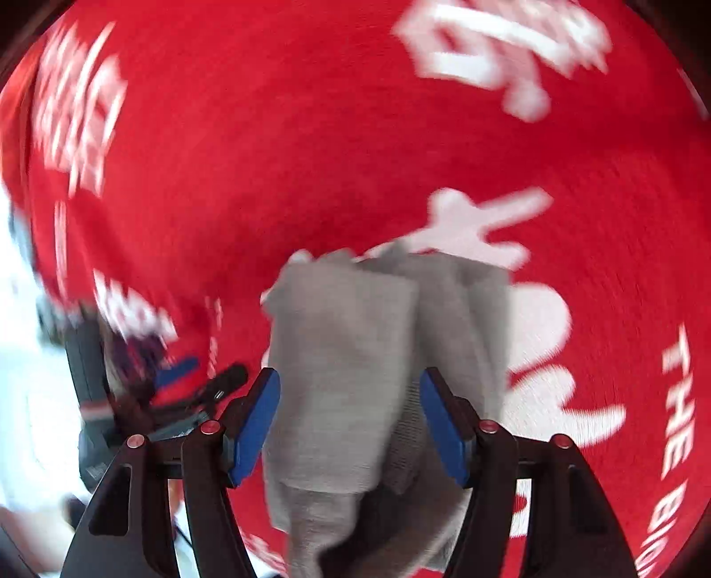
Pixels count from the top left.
the point at (197, 309) vs the point at (476, 138) farther	point at (197, 309)
the point at (510, 477) vs the point at (237, 205) farther	point at (237, 205)
the point at (224, 166) vs the point at (128, 374) farther	point at (128, 374)
distance the point at (237, 205) to the point at (567, 230) (mm)	322
lens-to-point at (567, 230) distance (mm)	174
d(the point at (128, 374), the point at (224, 166)) (mm)	808
